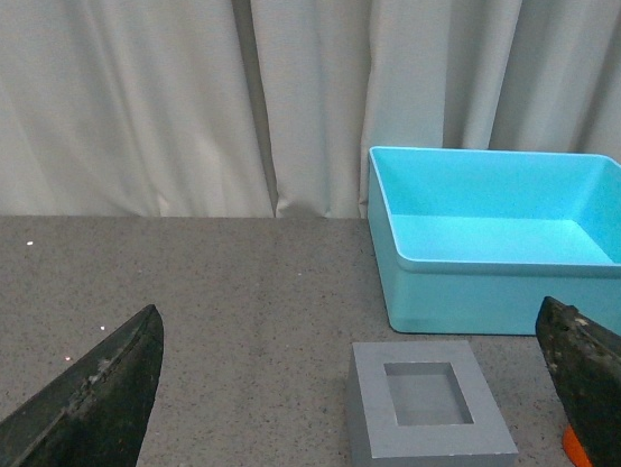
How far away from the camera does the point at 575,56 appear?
54.0 centimetres

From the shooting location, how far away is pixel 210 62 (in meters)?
0.503

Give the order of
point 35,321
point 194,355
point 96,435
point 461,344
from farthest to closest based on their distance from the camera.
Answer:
point 35,321, point 194,355, point 461,344, point 96,435

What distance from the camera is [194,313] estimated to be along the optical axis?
465 millimetres

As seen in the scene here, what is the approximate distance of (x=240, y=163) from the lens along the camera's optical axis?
1.895ft

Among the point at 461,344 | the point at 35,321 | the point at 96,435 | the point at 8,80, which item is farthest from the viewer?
the point at 8,80

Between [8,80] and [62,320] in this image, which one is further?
[8,80]

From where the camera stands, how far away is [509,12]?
19.19 inches

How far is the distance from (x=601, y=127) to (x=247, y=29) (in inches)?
19.37

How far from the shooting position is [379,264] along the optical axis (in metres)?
0.515

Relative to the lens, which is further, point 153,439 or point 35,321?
point 35,321

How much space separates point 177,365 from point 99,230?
26.7 centimetres

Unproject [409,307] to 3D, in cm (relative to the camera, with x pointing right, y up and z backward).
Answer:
(9.4, -7.0, -42.7)

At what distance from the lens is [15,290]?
0.485 meters

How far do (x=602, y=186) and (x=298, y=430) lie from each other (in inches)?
20.00

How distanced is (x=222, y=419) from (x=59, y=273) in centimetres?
28.3

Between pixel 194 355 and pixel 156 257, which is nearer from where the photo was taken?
pixel 194 355

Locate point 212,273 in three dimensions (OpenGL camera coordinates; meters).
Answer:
(-0.114, -0.046, -0.521)

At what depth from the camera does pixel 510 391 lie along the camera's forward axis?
15.78 inches

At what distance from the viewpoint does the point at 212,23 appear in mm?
478

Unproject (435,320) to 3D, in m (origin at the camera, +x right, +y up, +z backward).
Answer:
(0.122, -0.085, -0.439)

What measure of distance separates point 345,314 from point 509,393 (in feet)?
0.551

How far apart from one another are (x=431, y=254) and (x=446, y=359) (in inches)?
9.97
